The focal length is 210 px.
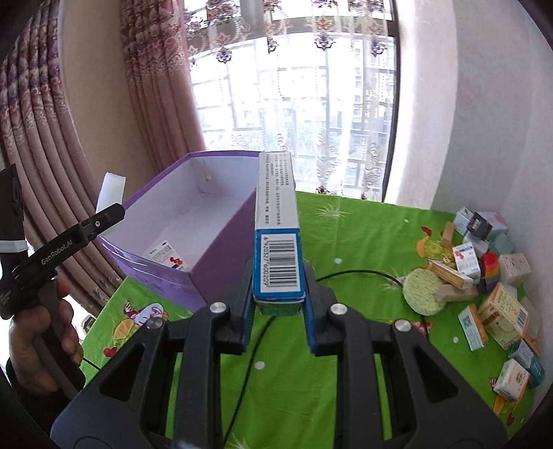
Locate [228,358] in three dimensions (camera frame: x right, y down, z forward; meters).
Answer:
(-0.064, 0.178, 0.217)

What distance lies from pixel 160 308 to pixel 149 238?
0.168 meters

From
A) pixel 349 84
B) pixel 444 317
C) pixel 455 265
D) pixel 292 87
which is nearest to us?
pixel 444 317

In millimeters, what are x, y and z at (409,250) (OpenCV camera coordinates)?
(230, 62, 323)

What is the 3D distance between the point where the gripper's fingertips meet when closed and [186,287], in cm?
13.6

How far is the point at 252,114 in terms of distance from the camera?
769 millimetres

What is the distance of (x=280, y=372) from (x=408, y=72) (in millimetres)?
899

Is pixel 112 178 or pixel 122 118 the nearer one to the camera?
pixel 112 178

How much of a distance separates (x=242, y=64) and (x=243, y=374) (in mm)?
861

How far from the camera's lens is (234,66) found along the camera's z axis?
637 millimetres

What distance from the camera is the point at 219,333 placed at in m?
0.067

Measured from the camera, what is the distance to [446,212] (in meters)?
0.387

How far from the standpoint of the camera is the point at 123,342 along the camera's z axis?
0.726 ft

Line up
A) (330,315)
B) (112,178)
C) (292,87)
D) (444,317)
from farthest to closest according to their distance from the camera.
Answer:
(292,87) > (444,317) > (112,178) > (330,315)

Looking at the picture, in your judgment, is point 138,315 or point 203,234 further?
point 203,234

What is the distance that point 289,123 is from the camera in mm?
751

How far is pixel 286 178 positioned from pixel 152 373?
125 mm

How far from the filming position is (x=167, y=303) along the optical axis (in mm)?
285

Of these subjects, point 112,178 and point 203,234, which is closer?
point 112,178

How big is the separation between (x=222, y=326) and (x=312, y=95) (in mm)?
757

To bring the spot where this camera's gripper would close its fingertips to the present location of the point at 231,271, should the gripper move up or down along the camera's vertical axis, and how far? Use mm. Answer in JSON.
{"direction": "down", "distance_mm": 35}

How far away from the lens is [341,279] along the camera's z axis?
299mm

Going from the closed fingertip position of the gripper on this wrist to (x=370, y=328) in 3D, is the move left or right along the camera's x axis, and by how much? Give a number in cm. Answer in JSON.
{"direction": "right", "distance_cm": 3.4}

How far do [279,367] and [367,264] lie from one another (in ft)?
0.675

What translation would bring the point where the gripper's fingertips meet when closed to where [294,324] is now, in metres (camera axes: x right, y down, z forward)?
(0.018, 0.105, 0.124)

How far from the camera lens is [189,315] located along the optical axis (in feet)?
0.882

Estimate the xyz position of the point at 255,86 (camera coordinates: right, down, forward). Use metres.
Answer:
(-0.089, -0.481, 0.682)
